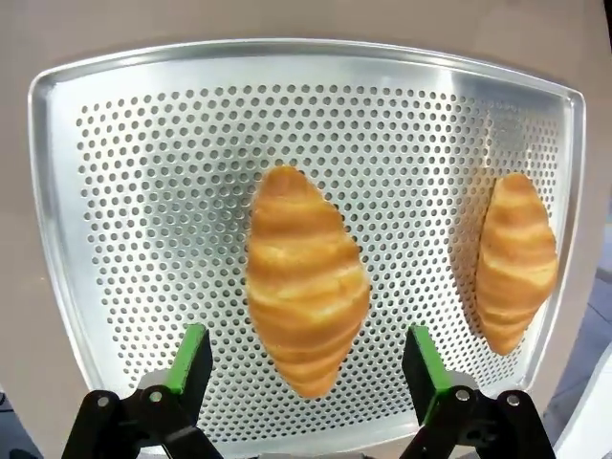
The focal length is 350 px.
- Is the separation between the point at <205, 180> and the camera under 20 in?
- Yes.
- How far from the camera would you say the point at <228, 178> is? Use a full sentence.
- The point at <228, 178> appears at a camera distance of 7.5 in.
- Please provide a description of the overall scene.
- Two golden-brown bread rolls with ridged surfaces rest on a perforated silver metal tray. The tray sits on a plain beige-grey surface. Two black gripper fingers with green pads extend into view from the bottom edge.
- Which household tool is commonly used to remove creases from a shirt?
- A clothes iron
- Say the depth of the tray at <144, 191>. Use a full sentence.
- From where the picture was taken, the tray at <144, 191> is about 7.1 in away.
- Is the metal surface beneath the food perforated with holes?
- Yes, it has many holes.
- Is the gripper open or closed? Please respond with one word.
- Open
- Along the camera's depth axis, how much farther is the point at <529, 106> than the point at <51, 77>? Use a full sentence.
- The camera's distance to the point at <529, 106> is greater than its distance to the point at <51, 77> by 2.7 in.
